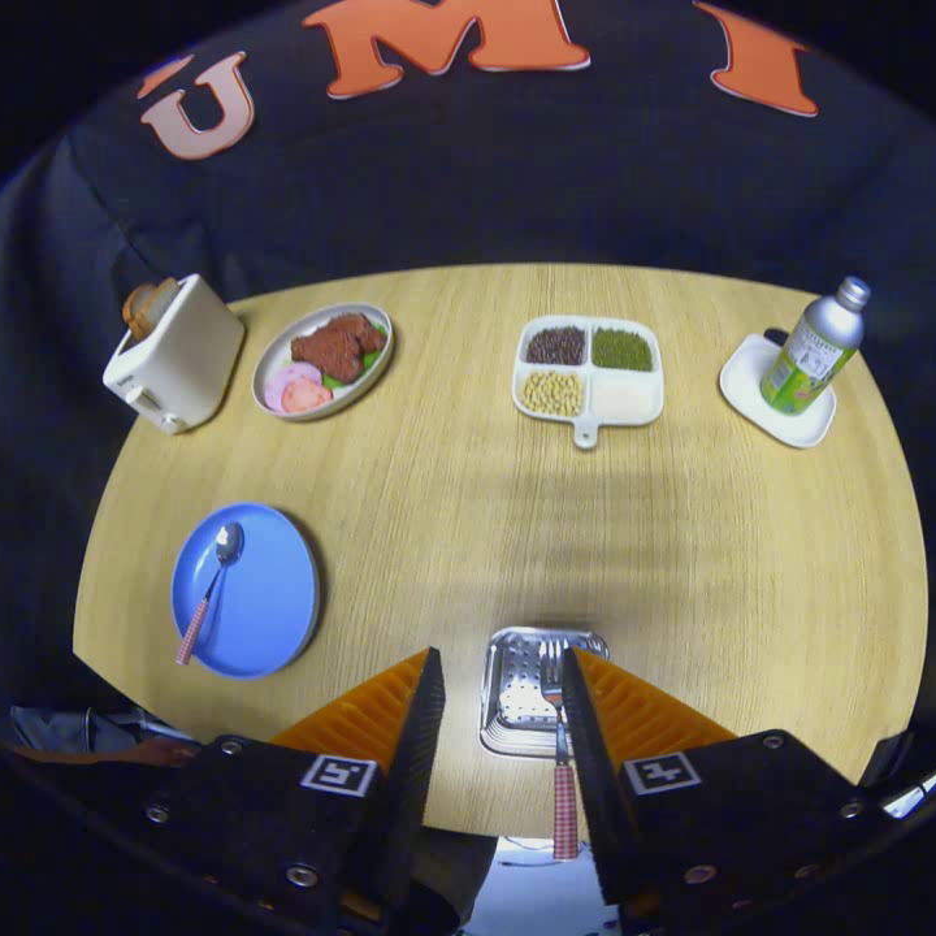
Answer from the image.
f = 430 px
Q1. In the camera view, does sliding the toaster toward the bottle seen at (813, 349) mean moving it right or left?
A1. right

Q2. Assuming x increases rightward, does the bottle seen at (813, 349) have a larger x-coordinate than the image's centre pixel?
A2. yes

